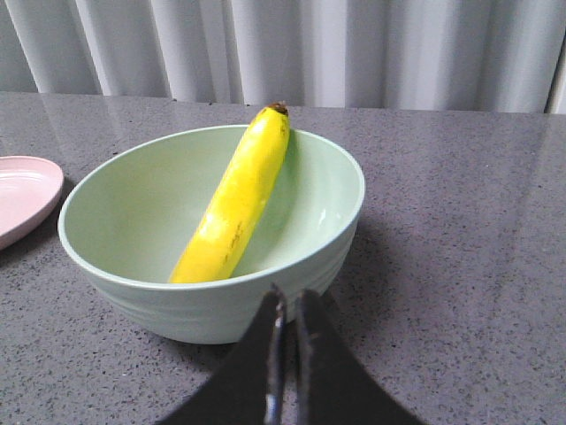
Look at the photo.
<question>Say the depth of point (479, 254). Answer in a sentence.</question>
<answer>Looking through the camera, point (479, 254) is about 0.36 metres away.</answer>
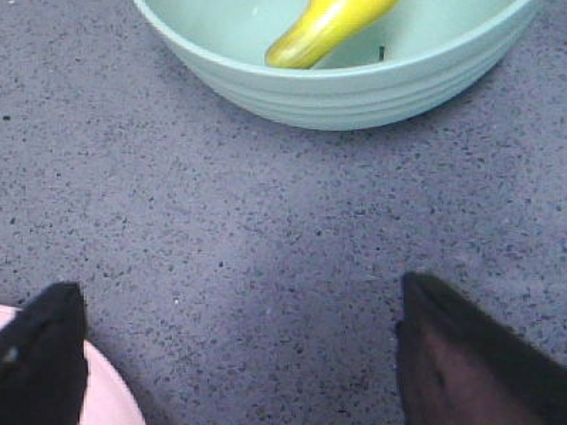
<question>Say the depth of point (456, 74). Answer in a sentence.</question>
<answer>Looking through the camera, point (456, 74) is about 0.26 metres away.</answer>
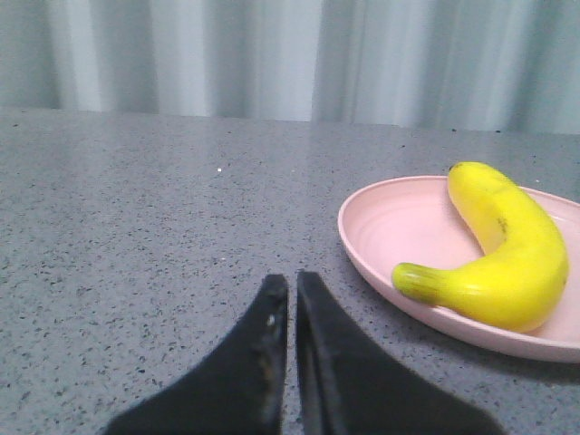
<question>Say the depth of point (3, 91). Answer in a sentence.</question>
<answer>Looking through the camera, point (3, 91) is about 0.62 metres away.</answer>
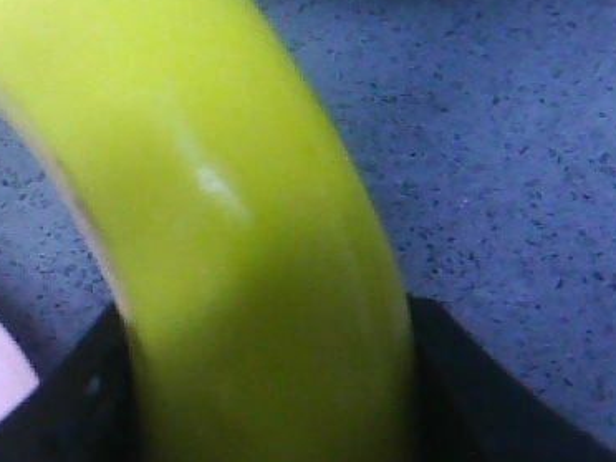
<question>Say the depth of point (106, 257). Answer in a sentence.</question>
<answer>Looking through the camera, point (106, 257) is about 0.09 metres away.</answer>
